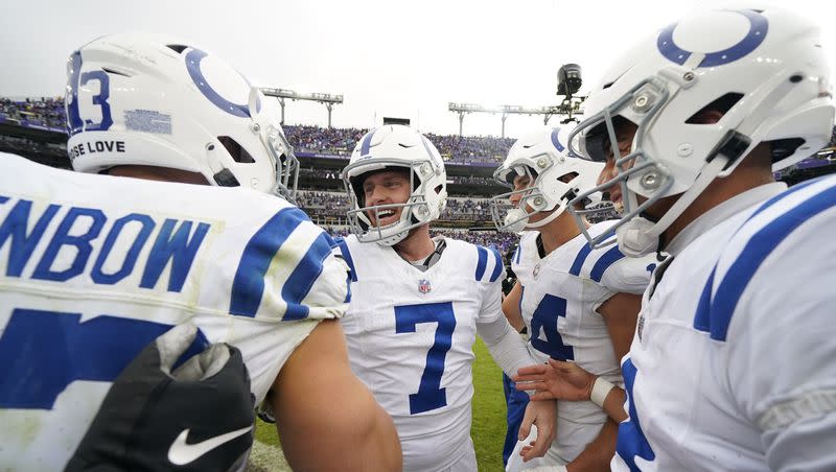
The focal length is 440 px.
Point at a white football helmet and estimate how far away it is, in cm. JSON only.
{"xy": [173, 115], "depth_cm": 58.5}
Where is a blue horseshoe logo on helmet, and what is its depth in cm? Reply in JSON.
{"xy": [718, 55], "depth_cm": 54.8}
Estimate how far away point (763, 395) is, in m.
0.364
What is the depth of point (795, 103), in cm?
52.7
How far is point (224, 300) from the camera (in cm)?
41.6
